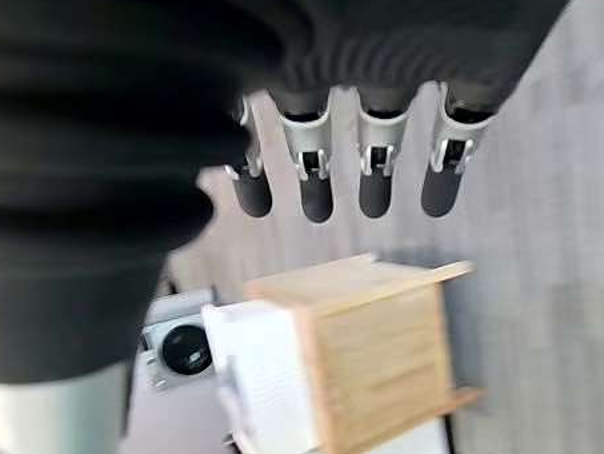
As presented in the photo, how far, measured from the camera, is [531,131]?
743mm

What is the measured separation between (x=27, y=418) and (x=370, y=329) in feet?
2.58

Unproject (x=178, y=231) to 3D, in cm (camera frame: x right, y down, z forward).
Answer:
(-1.9, 0.1, 6.6)

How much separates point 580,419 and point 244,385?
0.63 metres

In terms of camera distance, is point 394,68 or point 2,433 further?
point 394,68

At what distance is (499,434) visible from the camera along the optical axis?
88.7 centimetres

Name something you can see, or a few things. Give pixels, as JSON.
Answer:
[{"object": "white laundry basket", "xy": [266, 386]}]

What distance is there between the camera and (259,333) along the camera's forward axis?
80.0cm

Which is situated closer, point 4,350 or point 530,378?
point 4,350

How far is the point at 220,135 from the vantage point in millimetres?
66

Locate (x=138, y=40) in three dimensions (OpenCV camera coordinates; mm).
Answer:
(-19, -21, 54)

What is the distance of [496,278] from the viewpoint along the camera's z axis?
0.84 meters

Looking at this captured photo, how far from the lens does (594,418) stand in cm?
69.0

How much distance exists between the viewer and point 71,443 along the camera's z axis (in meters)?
0.07

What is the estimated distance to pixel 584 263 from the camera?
26.78 inches

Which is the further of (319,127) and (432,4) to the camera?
(319,127)

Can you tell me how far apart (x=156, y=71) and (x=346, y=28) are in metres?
0.03

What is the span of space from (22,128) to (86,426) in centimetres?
4.5
